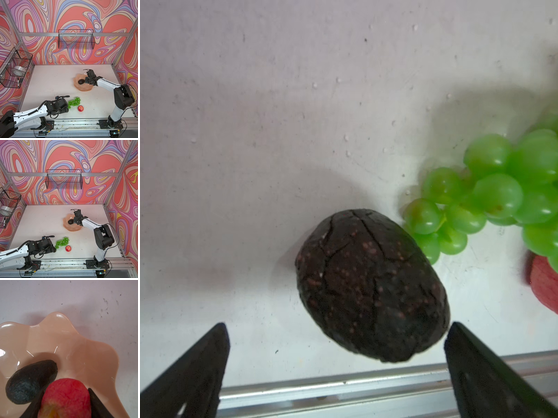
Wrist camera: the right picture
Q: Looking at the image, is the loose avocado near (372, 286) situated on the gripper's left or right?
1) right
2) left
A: 1
